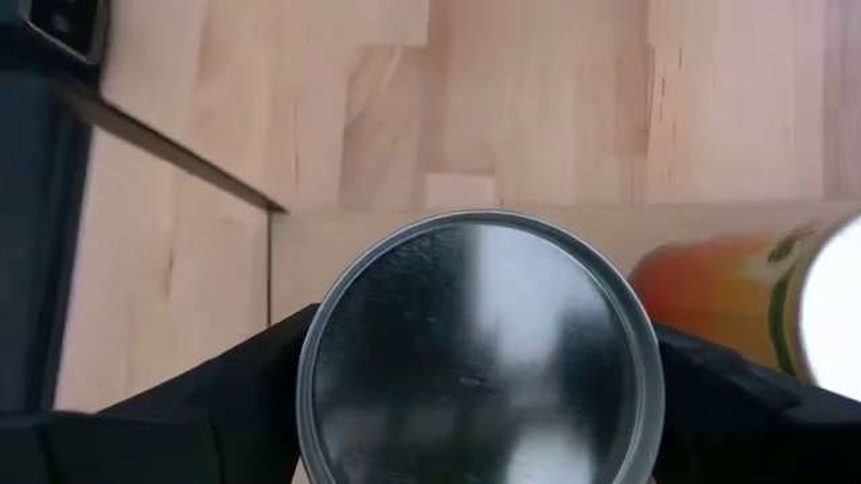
Q1. How much space is there between your fingertips and the can @ [480, 352]? Report lengths in cm. Return JSON.
A1. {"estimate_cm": 2.5}

